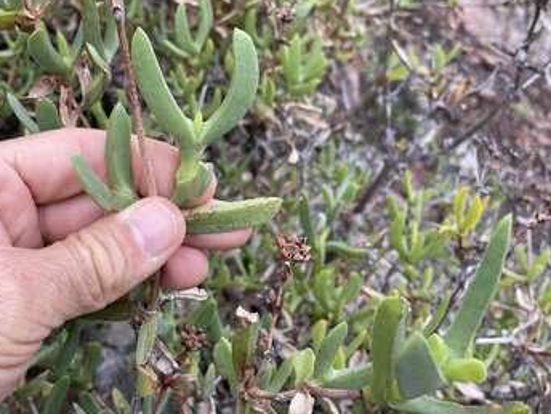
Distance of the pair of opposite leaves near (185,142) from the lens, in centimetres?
35.9 cm
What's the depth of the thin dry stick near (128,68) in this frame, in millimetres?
350 mm
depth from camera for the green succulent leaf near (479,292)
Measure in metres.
0.327 m
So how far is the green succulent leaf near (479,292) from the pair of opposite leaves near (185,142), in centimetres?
9.2 cm
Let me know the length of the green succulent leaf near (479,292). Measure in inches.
1.5 in
